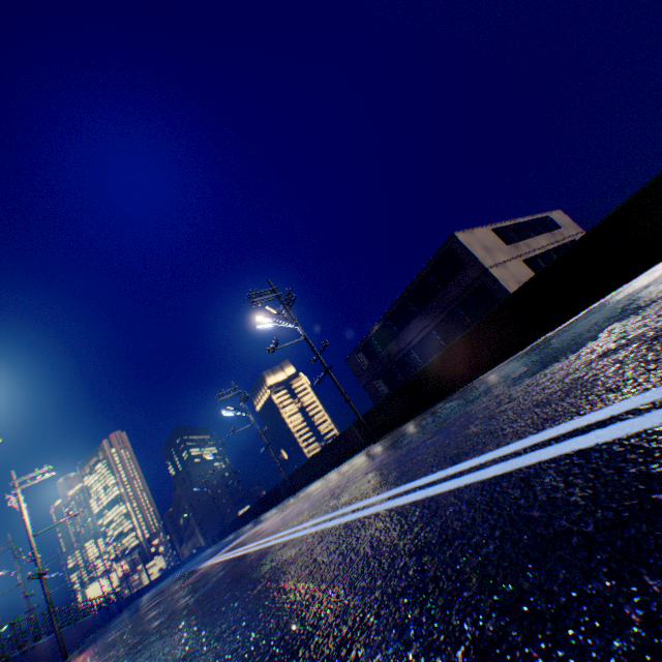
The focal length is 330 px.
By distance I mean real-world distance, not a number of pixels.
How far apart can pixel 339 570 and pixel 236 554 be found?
7202 mm

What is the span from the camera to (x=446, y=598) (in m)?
1.01

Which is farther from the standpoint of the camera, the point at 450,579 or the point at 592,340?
the point at 592,340

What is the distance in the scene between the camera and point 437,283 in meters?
22.9

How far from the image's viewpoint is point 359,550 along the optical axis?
200 centimetres

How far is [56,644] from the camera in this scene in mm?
17016

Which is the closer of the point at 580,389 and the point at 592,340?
the point at 580,389

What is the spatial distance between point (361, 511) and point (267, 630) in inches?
55.4

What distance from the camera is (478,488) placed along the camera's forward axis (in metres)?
1.67

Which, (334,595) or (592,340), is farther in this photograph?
(592,340)

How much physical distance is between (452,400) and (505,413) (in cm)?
569

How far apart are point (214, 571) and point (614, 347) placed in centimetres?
846

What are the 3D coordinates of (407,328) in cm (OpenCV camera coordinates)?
(578, -20, 2516)

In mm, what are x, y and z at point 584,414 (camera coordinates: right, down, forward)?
(1282, 420, 1671)

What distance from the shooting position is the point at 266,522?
12.2m

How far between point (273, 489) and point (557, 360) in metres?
28.5

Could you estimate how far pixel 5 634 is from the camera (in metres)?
61.6

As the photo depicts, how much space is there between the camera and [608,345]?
2727 mm

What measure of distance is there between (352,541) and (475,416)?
220 centimetres

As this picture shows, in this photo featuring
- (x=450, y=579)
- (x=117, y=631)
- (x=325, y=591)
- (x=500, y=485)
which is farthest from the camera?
(x=117, y=631)

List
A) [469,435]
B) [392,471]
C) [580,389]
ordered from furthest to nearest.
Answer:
[392,471]
[469,435]
[580,389]

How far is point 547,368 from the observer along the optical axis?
362cm

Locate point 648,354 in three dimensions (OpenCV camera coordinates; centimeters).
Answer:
(181, 13, 189)
